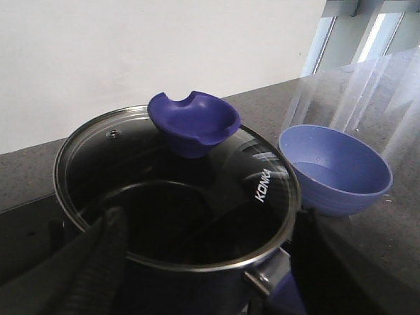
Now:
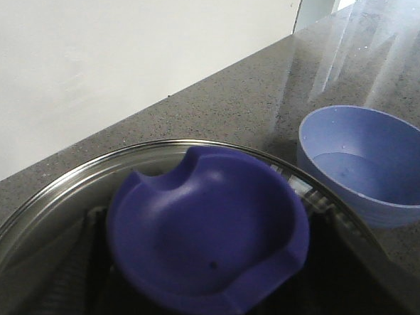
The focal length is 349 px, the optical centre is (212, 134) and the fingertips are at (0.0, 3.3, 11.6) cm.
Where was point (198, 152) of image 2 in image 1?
[196, 93]
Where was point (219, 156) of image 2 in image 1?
[206, 97]
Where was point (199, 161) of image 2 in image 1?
[195, 97]
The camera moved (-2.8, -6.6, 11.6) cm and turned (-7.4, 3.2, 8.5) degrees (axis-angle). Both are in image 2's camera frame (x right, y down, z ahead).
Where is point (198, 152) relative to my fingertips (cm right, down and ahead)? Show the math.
In image 1: (196, 93)
Lens distortion: small
Corrected for the turn = (196, 93) rotated by (7.4, -3.2, -8.5) degrees = (166, 51)
Parallax in y = 51 − 152 = -101 px
Pixels from centre = 51 − 134 = -83 px
Depth = (focal length × move down − pixels from centre × move ahead) / parallax = (349 × (-6.6) − (-83) × 11.6) / (-101) = (-2303.4 − (-962.8)) / (-101) = -1340.6 / (-101) = 13.3 cm
Right of the camera = (x − centre x) × depth / focal length = (198 − 212) × 13.3 / 349 = -0.5 cm
Down from the camera = (y − centre y) × depth / focal length = (152 − 134) × 13.3 / 349 = 0.7 cm
From the fingertips = (right, down, depth) − fingertips = (-0.5, 0.7, 13.3) − (0.0, 3.3, 11.6) = (-0.5, -2.6, 1.7) cm
Is that point where the fingertips would close? no
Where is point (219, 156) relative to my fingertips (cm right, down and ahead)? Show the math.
In image 1: (206, 97)
Lens distortion: small
Corrected for the turn = (206, 97) rotated by (7.4, -3.2, -8.5) degrees = (177, 53)
Parallax in y = 53 − 156 = -103 px
Pixels from centre = 53 − 134 = -81 px
Depth = (focal length × move down − pixels from centre × move ahead) / parallax = (349 × (-6.6) − (-81) × 11.6) / (-103) = (-2303.4 − (-939.6)) / (-103) = -1363.8 / (-103) = 13.2 cm
Right of the camera = (x − centre x) × depth / focal length = (219 − 212) × 13.2 / 349 = 0.3 cm
Down from the camera = (y − centre y) × depth / focal length = (156 − 134) × 13.2 / 349 = 0.8 cm
From the fingertips = (right, down, depth) − fingertips = (0.3, 0.8, 13.2) − (0.0, 3.3, 11.6) = (0.3, -2.5, 1.6) cm
Is that point where the fingertips would close? no
